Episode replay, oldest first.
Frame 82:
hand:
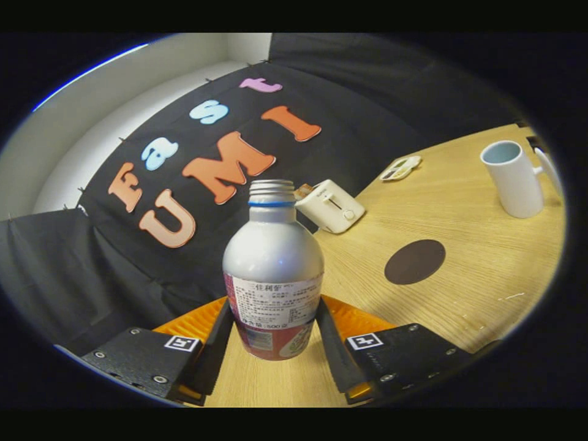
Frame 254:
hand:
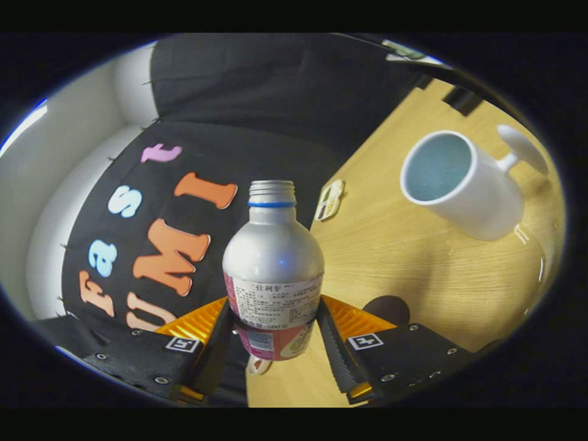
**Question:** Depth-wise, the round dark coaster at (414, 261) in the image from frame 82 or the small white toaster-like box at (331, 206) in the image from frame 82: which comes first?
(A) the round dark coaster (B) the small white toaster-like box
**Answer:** A

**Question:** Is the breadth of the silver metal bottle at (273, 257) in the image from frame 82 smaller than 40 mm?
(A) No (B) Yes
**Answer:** A

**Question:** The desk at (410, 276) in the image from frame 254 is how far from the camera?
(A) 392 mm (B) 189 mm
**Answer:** B

